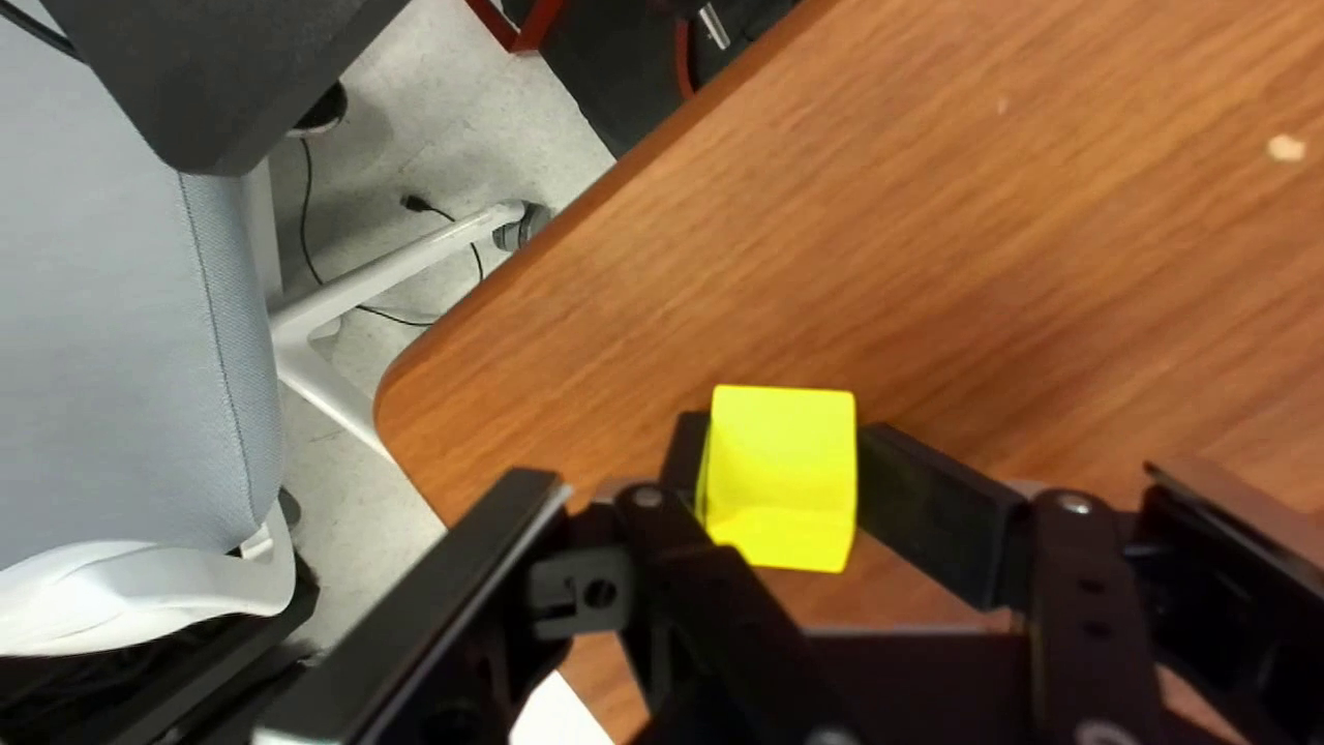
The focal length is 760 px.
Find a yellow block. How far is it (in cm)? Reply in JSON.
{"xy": [780, 481], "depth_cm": 14.3}
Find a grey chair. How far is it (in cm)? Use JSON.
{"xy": [125, 340], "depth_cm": 56.4}
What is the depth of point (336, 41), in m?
0.213
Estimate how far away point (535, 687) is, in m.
0.099
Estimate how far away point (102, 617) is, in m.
0.493
